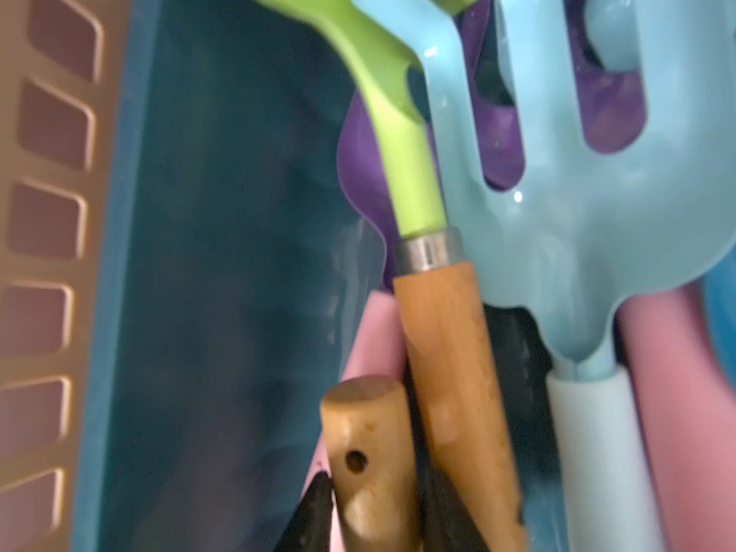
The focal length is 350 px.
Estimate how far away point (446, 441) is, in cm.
8.7
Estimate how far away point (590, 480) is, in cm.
8.0
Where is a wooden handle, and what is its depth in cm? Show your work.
Position in the image: (451, 355)
Edge pixels: (426, 432), (504, 416)
Apparent size = √((504 − 426)² + (432 − 416)²) = 80 px
Real size ≈ 2.0 cm
Distance = focal length × real size ÷ apparent size = 350 × 2.0 ÷ 80 = 8.8 cm
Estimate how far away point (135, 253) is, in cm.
7.0
